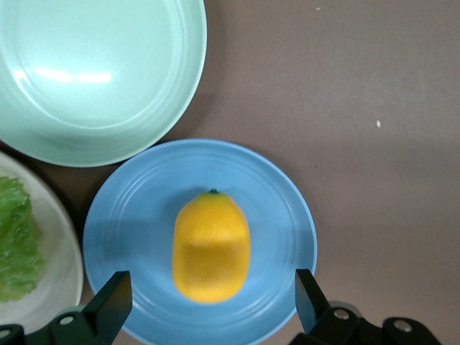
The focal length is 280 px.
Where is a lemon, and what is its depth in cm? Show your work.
Pixel: (211, 247)
Edges: (211, 190), (211, 302)
Size in pixels = 302 − 190 = 112 px
Physical size ≈ 8.3 cm
Distance = focal length × physical size ÷ size in pixels = 280 × 8.3 ÷ 112 = 20.8 cm
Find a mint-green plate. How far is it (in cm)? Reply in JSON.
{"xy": [99, 75], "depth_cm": 21.9}
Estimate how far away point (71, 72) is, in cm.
21.8
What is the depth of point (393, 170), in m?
0.245
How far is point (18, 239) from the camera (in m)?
0.234
